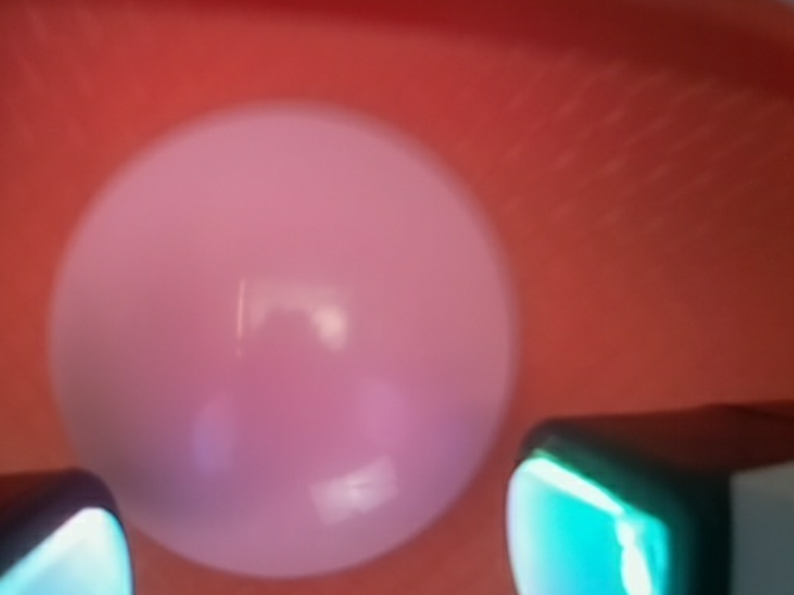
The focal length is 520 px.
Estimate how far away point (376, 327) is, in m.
0.110
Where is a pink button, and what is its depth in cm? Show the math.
Position in the image: (284, 308)
Edge pixels: (283, 104), (283, 575)
Apparent size = 575 - 104 = 471 px
Real size ≈ 10.1 cm
Depth = focal length × real size / apparent size = 520 × 10.1 / 471 = 11.2 cm
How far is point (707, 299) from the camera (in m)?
0.117
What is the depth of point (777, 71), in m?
0.114
